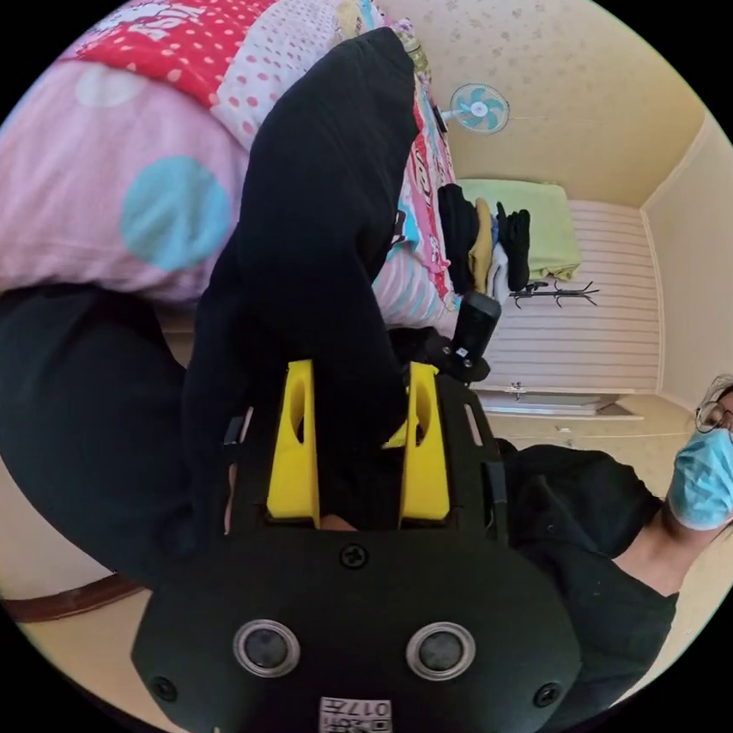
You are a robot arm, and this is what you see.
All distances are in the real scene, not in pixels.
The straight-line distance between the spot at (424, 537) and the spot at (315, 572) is 0.03 meters.
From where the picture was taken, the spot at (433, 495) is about 0.06 meters away.
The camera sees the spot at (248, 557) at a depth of 0.04 meters.
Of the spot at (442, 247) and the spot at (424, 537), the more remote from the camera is the spot at (442, 247).
